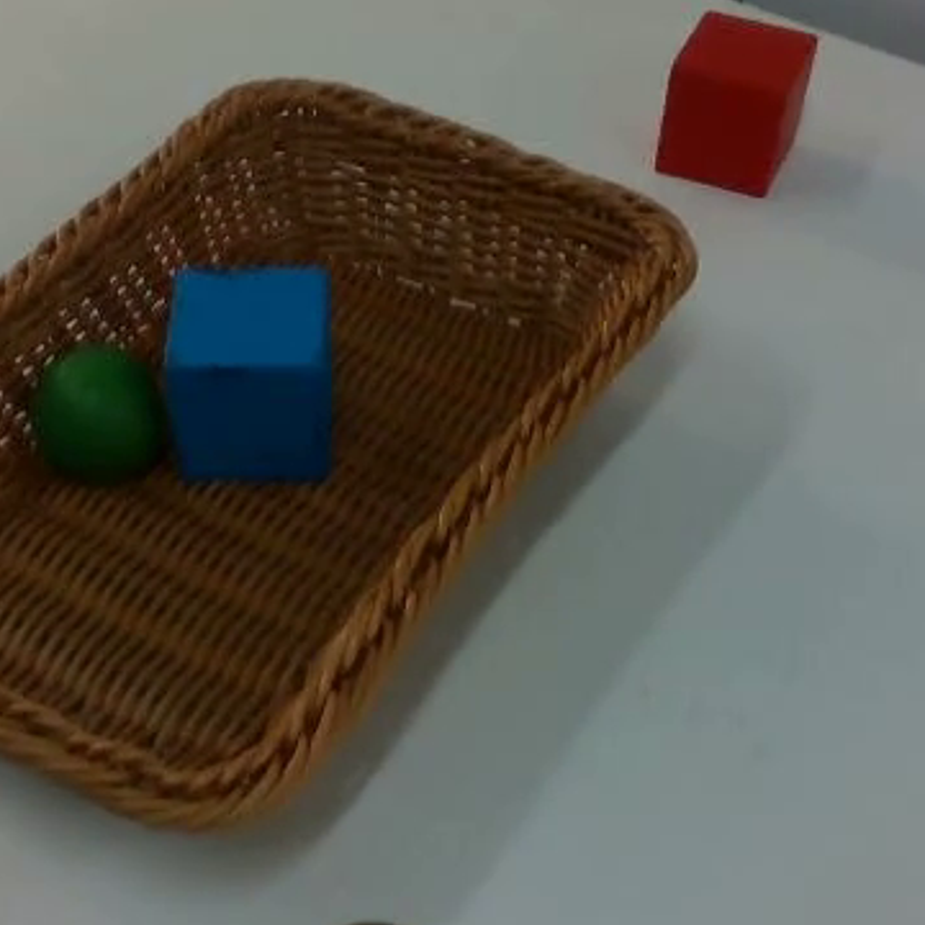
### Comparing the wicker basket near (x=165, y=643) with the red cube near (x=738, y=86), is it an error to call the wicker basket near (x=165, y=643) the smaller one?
yes

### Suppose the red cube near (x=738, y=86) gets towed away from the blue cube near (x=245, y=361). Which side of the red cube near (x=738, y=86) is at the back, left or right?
left

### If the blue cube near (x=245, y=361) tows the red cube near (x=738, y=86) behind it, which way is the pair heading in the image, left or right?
left

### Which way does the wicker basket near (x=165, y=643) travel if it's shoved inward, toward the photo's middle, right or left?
right

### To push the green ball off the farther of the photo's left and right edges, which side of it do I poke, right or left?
left

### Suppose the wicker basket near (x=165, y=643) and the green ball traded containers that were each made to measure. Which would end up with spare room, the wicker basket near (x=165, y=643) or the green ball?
the green ball

